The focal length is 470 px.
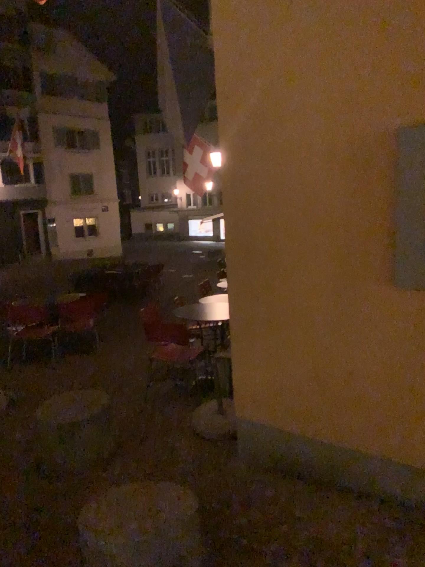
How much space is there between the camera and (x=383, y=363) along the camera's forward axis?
228cm

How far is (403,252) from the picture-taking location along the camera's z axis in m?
2.12

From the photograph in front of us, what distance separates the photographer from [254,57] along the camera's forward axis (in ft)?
7.81

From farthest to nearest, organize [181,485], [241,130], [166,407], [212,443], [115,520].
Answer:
[166,407], [212,443], [181,485], [241,130], [115,520]

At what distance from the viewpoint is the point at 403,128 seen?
2.03 metres

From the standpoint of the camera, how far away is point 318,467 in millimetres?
2586

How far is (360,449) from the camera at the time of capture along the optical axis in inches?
95.3

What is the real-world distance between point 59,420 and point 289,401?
147cm

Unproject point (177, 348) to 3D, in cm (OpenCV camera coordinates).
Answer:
(-29, 60, 398)

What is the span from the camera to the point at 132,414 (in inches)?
159

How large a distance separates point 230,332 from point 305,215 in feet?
2.86

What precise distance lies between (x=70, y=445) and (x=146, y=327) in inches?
47.8

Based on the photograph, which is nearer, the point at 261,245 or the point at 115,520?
the point at 115,520

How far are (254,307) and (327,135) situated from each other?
0.99 metres

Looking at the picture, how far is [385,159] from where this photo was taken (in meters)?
2.10

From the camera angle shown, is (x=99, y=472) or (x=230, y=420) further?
(x=230, y=420)

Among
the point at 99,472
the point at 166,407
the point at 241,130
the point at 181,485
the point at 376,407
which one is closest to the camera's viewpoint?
the point at 376,407

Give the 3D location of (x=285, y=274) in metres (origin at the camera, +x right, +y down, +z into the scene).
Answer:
(0.40, -0.01, 2.50)

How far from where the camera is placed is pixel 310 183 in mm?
2332

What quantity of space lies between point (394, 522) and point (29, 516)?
1.95 m

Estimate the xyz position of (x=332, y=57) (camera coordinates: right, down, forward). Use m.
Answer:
(0.56, -1.01, 2.16)

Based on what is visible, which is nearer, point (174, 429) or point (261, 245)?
point (261, 245)

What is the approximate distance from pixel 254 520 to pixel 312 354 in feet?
2.92
